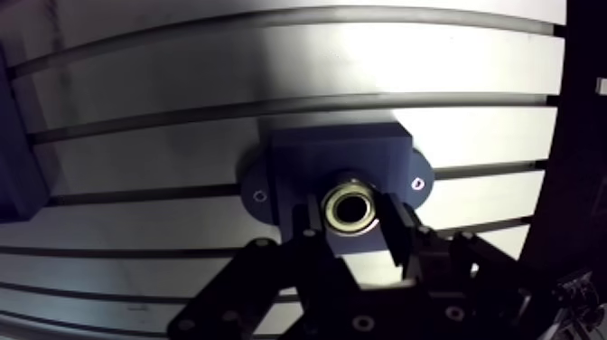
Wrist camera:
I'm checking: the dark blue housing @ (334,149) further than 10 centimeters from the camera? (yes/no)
Yes
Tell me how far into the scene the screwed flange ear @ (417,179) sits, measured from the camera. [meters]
0.202 meters
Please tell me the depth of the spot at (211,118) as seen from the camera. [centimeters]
19.6 centimeters
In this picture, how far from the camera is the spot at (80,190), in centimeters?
21.2 centimeters
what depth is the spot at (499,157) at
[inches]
8.1 inches
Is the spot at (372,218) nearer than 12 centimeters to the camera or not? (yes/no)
No
